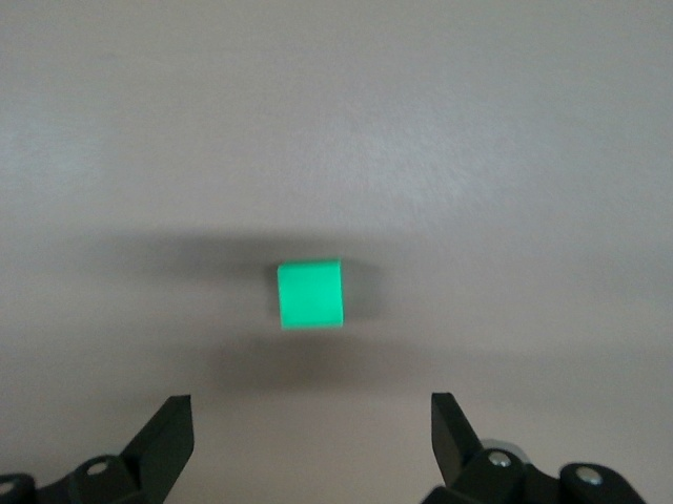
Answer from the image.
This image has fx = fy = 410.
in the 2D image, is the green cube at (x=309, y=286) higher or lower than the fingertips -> higher
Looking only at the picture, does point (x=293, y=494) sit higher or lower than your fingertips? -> lower
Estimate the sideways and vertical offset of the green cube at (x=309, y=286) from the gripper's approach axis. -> 0.5 centimetres left and 3.4 centimetres up
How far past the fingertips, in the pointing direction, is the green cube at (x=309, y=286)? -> 7.0 centimetres
